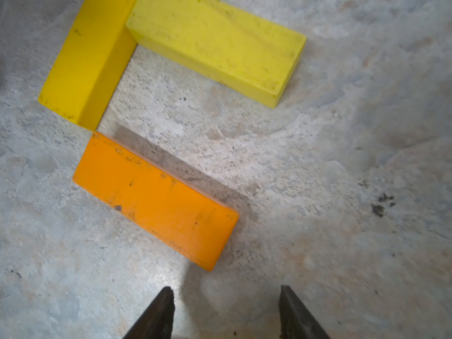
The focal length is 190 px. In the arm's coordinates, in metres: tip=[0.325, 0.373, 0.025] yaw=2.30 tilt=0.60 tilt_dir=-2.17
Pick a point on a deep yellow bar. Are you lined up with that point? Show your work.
Deep yellow bar: pixel (86, 63)
Spot straight below the gripper: (227, 286)
Error right in the image: about -0.075 m
Error up in the image: about 0.113 m
Image right, in the arm's axes = (cos(yaw), sin(yaw)) = (cos(2.30), sin(2.30)) = (-0.666, 0.746)
Image up, in the arm's axes = (-sin(yaw), cos(yaw)) = (-0.746, -0.666)
Move = error right * image right + error up * image up = -0.075 * (-0.666, 0.746) + 0.113 * (-0.746, -0.666) = (-0.034, -0.131) m
New position = tip + move = (0.325, 0.373) + (-0.034, -0.131) = (0.291, 0.242) m
Distance to move = sqrt((-0.034)^2 + (-0.131)^2) = 0.135 m
Lined up (within 0.02 m)? 0.135 >= 0.02, so no
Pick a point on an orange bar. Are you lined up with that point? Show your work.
Orange bar: pixel (155, 201)
Spot straight below the gripper: (227, 286)
Error right in the image: about -0.034 m
Error up in the image: about 0.042 m
Image right, in the arm's axes = (cos(yaw), sin(yaw)) = (cos(2.30), sin(2.30)) = (-0.666, 0.746)
Image up, in the arm's axes = (-sin(yaw), cos(yaw)) = (-0.746, -0.666)
Move = error right * image right + error up * image up = -0.034 * (-0.666, 0.746) + 0.042 * (-0.746, -0.666) = (-0.009, -0.053) m
New position = tip + move = (0.325, 0.373) + (-0.009, -0.053) = (0.316, 0.320) m
Distance to move = sqrt((-0.009)^2 + (-0.053)^2) = 0.054 m
Lined up (within 0.02 m)? 0.054 >= 0.02, so no
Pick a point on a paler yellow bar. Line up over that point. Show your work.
Paler yellow bar: pixel (215, 51)
Spot straight below the gripper: (227, 286)
Error right in the image: about -0.003 m
Error up in the image: about 0.110 m
Image right, in the arm's axes = (cos(yaw), sin(yaw)) = (cos(2.30), sin(2.30)) = (-0.666, 0.746)
Image up, in the arm's axes = (-sin(yaw), cos(yaw)) = (-0.746, -0.666)
Move = error right * image right + error up * image up = -0.003 * (-0.666, 0.746) + 0.110 * (-0.746, -0.666) = (-0.080, -0.075) m
New position = tip + move = (0.325, 0.373) + (-0.080, -0.075) = (0.245, 0.298) m
Distance to move = sqrt((-0.080)^2 + (-0.075)^2) = 0.110 m
Already lined up (within 0.02 m)? 0.110 >= 0.02, so no
